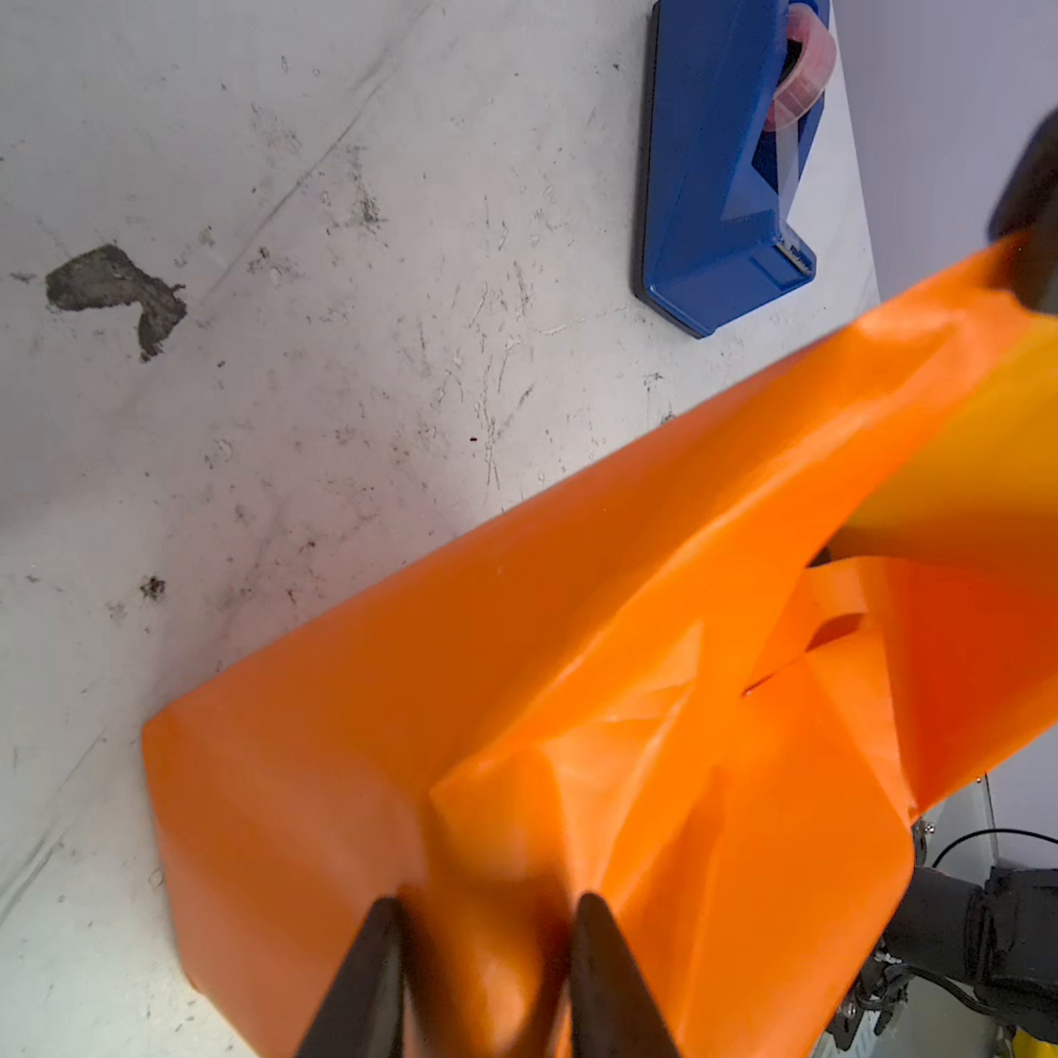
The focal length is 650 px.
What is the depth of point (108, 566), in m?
0.17
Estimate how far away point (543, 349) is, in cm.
27.7
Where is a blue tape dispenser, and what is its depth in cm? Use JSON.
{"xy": [709, 200], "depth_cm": 29.4}
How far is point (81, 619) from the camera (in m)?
0.17
